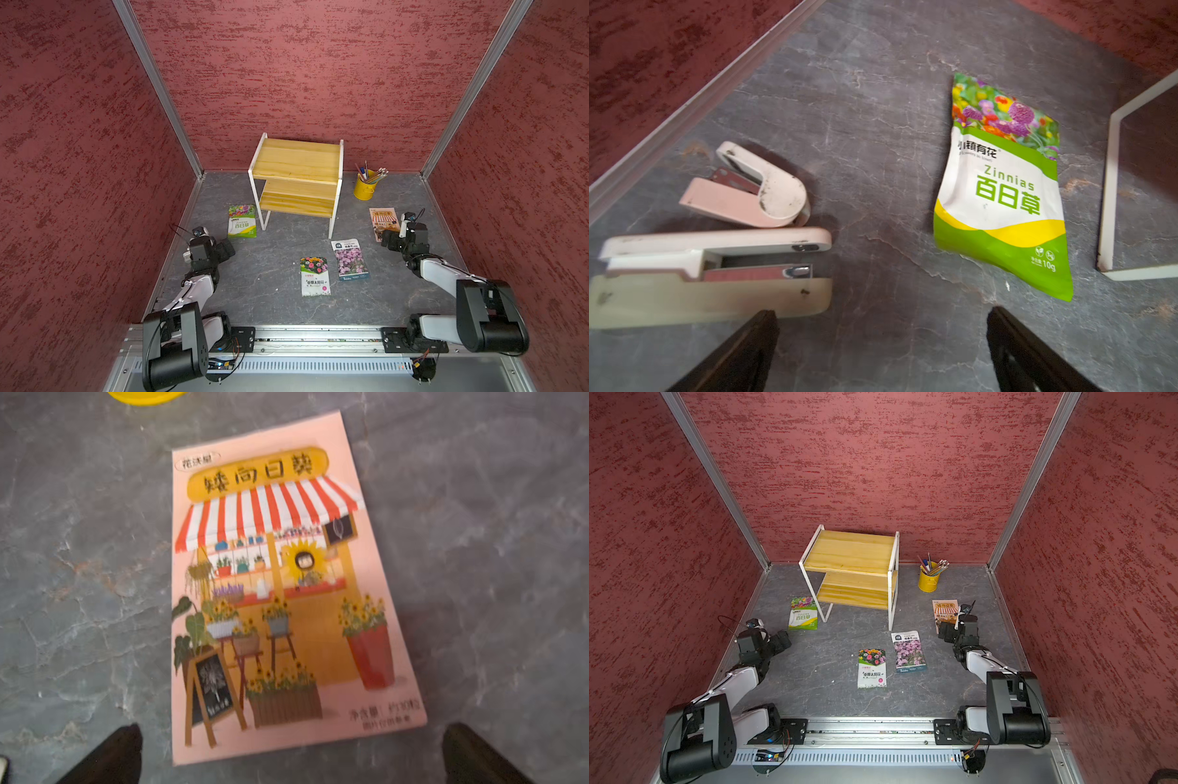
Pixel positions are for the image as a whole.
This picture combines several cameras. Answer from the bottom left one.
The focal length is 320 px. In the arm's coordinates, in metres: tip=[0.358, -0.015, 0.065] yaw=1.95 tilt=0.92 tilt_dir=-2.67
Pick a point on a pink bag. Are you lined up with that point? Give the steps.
Pink bag: at (279, 599)
Spot straight below the gripper: (303, 739)
Gap right in the image: about -0.011 m
Gap up in the image: about 0.061 m
Image right, in the arm's axes = (cos(yaw), sin(yaw)) = (cos(1.95), sin(1.95)) = (-0.370, 0.929)
Image up, in the arm's axes = (-sin(yaw), cos(yaw)) = (-0.929, -0.370)
Move = gap right * image right + gap up * image up = -0.011 * (-0.370, 0.929) + 0.061 * (-0.929, -0.370) = (-0.053, -0.033) m
New position = tip + move = (0.358, -0.015) + (-0.053, -0.033) = (0.305, -0.048) m
Length of the move = sqrt((-0.053)^2 + (-0.033)^2) = 0.062 m
Lined up (within 0.02 m)? 0.062 >= 0.02, so no
